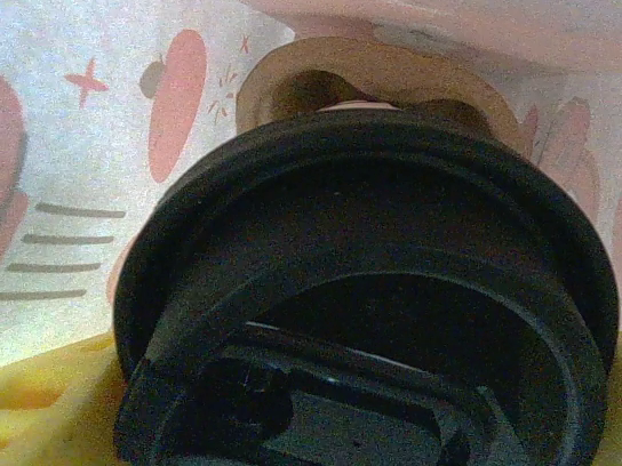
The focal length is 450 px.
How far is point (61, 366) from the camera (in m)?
0.074
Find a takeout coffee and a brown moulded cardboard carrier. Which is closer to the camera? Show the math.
Takeout coffee: at (366, 262), depth ≈ 6.2 cm
Brown moulded cardboard carrier: at (366, 72), depth ≈ 13.6 cm
Comparison: 6.2 < 13.6
Answer: takeout coffee
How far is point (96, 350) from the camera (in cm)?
8.0
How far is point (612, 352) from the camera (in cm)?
7.8
